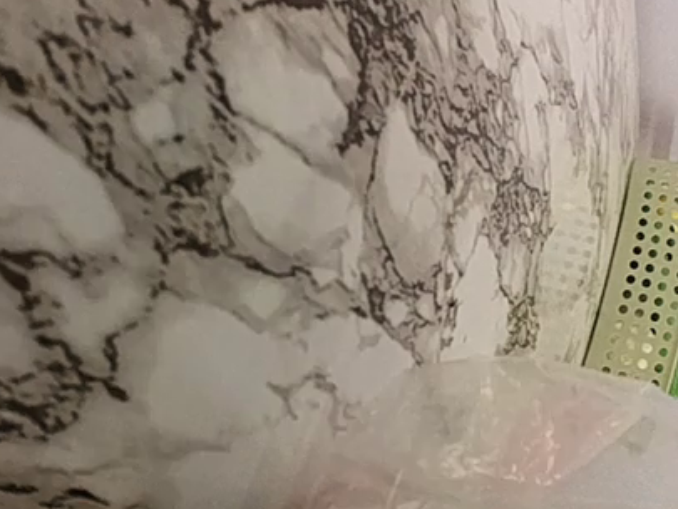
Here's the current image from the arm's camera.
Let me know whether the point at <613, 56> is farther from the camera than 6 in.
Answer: yes
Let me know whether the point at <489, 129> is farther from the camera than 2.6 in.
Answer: yes
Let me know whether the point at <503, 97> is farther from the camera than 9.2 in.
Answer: no
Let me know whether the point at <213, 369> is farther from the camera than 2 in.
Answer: yes
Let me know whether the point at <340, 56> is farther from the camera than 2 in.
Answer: yes
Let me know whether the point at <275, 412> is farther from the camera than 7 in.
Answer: no
